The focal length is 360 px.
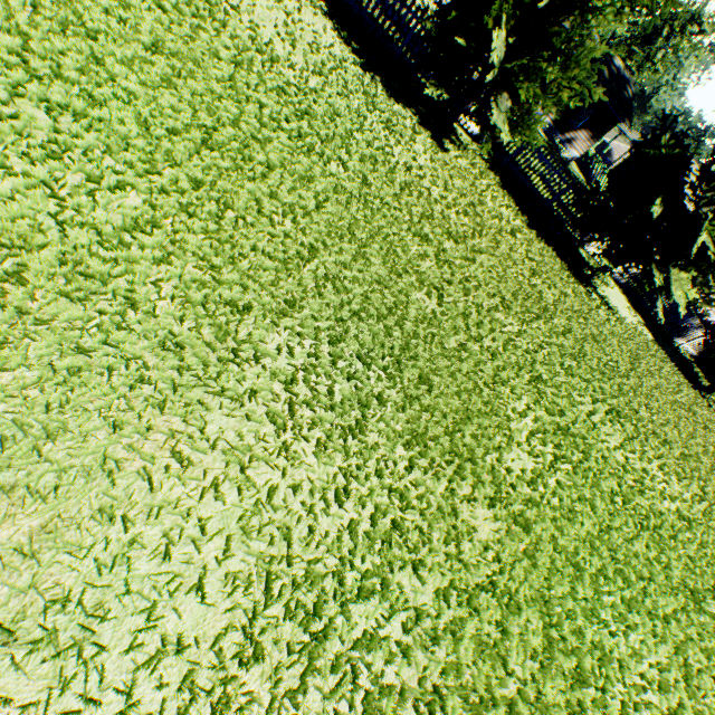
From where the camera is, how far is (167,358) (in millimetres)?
2516

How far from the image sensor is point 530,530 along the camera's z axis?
3977 mm

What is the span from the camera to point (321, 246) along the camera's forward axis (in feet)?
13.8

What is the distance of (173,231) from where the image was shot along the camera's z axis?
121 inches

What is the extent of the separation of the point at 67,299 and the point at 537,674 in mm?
4745

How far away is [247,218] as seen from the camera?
3730mm

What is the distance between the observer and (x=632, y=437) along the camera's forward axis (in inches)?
299

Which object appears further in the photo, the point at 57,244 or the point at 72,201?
the point at 72,201

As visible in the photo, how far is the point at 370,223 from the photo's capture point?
5129 mm

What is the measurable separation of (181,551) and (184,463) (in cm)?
50

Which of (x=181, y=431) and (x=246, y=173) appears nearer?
(x=181, y=431)

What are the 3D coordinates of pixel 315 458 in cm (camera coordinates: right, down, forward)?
(-34, 82, 289)

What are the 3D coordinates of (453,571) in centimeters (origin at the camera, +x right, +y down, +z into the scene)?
(84, 188, 315)

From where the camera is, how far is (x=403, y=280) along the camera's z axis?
4766mm

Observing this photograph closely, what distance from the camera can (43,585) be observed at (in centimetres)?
170

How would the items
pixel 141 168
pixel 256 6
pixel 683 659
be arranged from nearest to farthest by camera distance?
pixel 141 168 → pixel 683 659 → pixel 256 6

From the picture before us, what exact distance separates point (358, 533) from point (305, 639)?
28.8 inches

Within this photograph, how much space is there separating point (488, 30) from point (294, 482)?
9864mm

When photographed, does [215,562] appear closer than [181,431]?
Yes

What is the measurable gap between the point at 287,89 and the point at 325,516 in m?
6.19

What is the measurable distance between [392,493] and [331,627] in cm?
110

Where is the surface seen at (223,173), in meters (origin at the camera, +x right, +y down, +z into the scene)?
(-1.40, -1.93, 3.75)

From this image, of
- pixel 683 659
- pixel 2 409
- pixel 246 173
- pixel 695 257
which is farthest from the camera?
pixel 695 257
